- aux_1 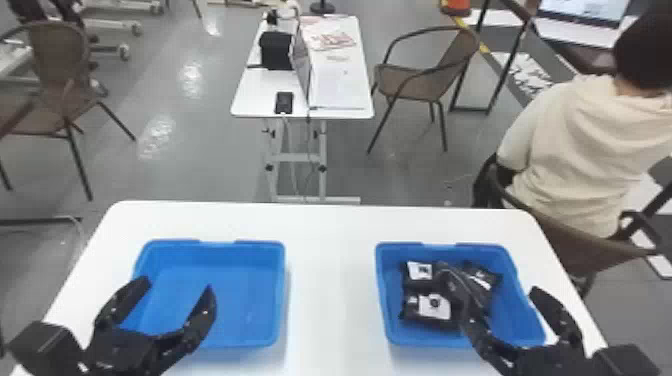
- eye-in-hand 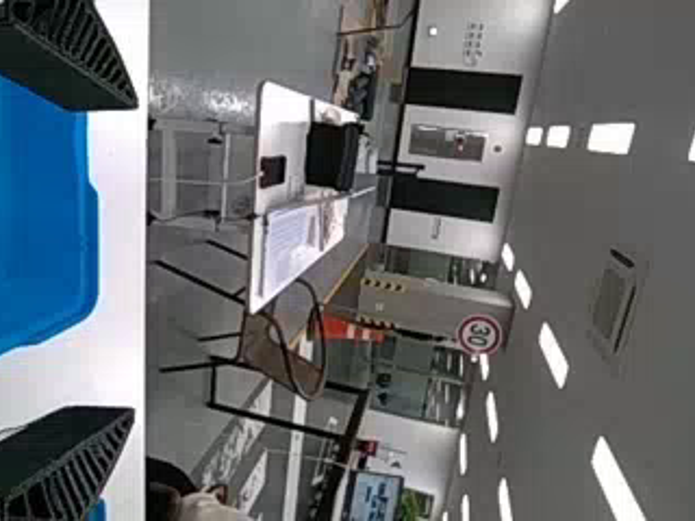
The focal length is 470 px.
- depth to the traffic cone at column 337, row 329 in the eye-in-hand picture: 16.1 feet
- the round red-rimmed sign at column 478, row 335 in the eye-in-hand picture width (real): 1.6 feet
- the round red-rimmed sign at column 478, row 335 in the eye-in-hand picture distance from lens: 16.2 feet
